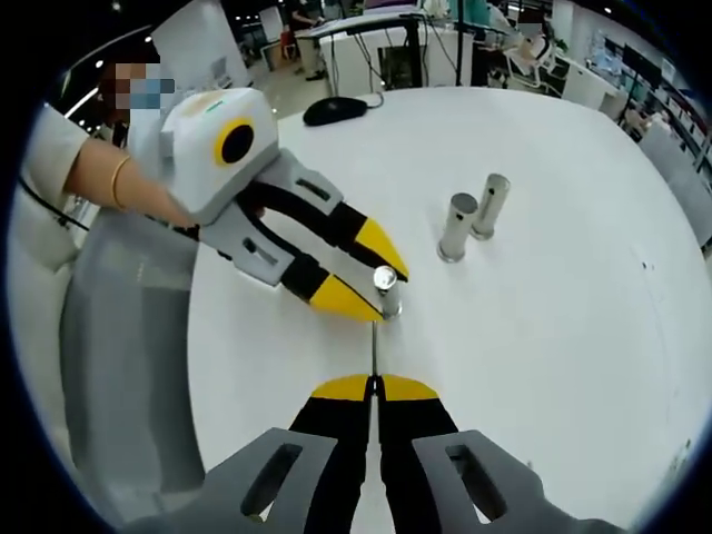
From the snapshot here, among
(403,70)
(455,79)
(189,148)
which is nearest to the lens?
(189,148)

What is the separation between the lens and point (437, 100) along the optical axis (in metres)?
0.336

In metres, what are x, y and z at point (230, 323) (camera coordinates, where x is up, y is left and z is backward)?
(-0.050, 0.134, -0.198)

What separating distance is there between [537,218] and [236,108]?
27.6cm

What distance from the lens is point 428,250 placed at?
0.203m

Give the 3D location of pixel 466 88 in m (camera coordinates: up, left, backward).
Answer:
(0.398, -0.215, -0.363)

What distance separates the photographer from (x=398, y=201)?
0.232 metres

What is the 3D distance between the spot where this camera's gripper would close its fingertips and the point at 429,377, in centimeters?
5.5

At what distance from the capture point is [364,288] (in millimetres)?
196

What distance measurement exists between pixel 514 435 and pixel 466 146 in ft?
1.078

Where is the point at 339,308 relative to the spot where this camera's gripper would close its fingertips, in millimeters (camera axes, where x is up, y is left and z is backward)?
(40, 20, -10)

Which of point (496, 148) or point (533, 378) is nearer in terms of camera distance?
point (533, 378)

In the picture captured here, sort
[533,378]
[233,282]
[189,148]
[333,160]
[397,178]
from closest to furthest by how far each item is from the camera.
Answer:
[189,148] → [533,378] → [233,282] → [397,178] → [333,160]

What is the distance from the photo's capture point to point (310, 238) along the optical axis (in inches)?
8.94

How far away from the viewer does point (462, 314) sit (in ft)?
0.572

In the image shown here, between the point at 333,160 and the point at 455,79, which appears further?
the point at 455,79

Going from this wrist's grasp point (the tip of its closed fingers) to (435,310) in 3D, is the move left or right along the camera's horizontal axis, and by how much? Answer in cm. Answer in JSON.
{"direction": "right", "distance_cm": 4.9}

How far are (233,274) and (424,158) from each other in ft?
0.848

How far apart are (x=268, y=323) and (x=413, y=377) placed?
5.13 inches

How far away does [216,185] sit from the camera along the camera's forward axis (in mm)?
100

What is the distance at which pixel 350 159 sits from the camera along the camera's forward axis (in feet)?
0.904

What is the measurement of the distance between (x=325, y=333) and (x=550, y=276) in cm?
21.1

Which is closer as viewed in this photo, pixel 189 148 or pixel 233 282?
pixel 189 148

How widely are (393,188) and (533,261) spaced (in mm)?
163

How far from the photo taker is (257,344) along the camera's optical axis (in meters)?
0.186

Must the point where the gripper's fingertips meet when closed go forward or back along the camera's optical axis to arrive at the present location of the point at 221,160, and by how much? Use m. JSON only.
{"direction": "back", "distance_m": 0.033}

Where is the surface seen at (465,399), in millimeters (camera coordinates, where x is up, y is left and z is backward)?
(-95, -72, -145)
